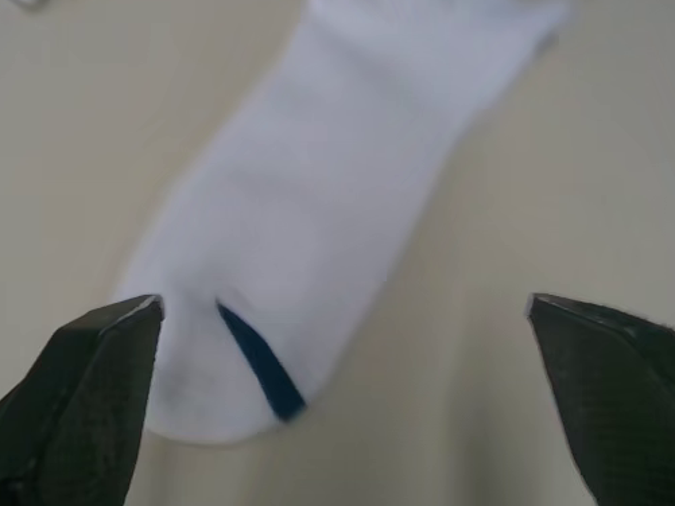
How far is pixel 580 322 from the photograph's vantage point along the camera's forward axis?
8.7 cm

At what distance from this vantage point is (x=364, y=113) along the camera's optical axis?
201mm

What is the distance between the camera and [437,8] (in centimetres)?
22.9

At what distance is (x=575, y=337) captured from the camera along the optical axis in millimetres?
88

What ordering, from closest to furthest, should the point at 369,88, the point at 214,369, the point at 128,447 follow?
the point at 128,447 → the point at 214,369 → the point at 369,88

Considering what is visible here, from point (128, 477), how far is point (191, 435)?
67 mm

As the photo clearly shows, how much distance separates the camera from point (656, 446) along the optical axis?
0.225ft

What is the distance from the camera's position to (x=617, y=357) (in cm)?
7.7

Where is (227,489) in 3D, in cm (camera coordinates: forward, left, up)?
(13.3, 2.8, -6.0)

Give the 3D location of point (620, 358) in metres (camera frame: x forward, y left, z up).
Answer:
(0.076, -0.039, -0.015)

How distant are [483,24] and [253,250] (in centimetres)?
13.5

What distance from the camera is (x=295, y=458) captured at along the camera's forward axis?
13.7 cm

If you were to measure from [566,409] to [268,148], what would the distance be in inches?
5.45

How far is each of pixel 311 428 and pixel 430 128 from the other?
0.112m

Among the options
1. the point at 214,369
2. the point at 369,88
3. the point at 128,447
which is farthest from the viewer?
the point at 369,88

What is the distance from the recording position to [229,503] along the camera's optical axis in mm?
131

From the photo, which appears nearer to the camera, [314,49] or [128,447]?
[128,447]

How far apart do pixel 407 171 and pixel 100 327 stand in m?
0.131

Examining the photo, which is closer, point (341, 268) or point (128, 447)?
point (128, 447)

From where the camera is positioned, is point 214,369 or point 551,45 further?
point 551,45

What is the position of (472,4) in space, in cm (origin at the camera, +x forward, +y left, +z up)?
(22.8, -5.6, 10.5)

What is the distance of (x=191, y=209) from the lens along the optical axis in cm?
18.4

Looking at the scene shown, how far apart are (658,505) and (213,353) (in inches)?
4.57
